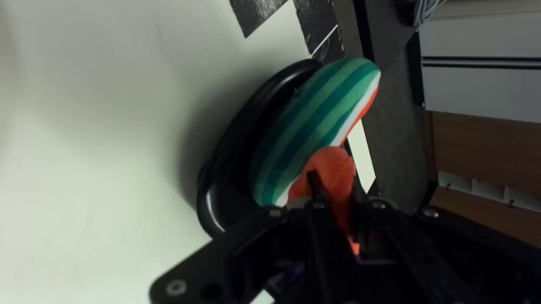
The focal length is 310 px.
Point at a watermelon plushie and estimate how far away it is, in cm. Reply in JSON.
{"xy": [308, 123], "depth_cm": 19.2}
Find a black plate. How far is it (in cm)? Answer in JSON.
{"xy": [232, 196], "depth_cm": 22.0}
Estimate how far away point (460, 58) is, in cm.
236.8
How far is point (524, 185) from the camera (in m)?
3.15
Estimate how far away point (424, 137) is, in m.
3.48
